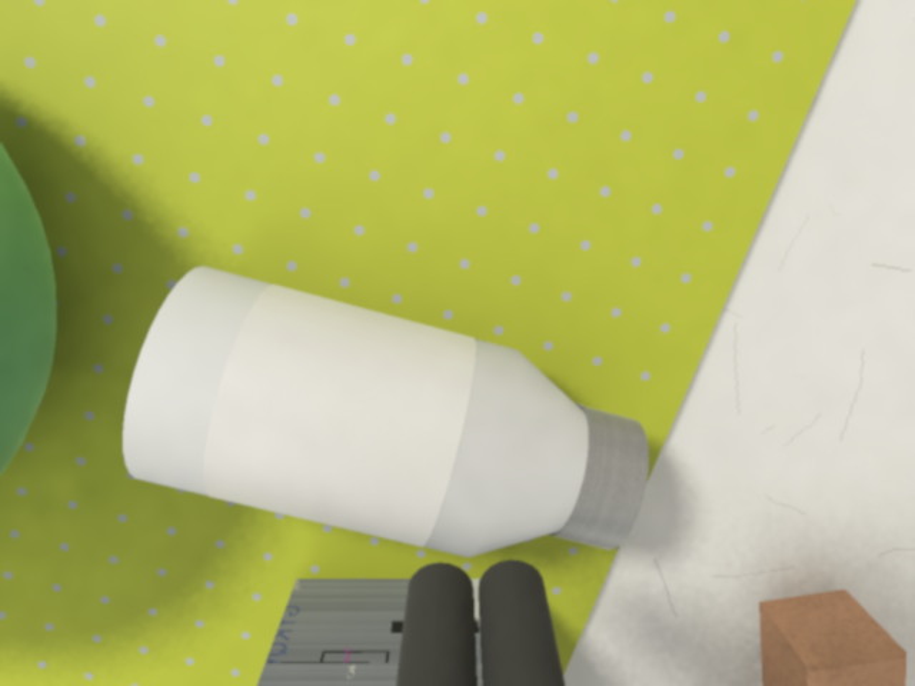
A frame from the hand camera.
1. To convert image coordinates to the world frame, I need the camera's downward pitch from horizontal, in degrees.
75°
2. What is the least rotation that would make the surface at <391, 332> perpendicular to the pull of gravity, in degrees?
74°
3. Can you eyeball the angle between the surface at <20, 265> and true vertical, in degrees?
9°
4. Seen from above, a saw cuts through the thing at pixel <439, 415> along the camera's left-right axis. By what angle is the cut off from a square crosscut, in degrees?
70°
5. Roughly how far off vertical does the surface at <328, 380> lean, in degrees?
56°
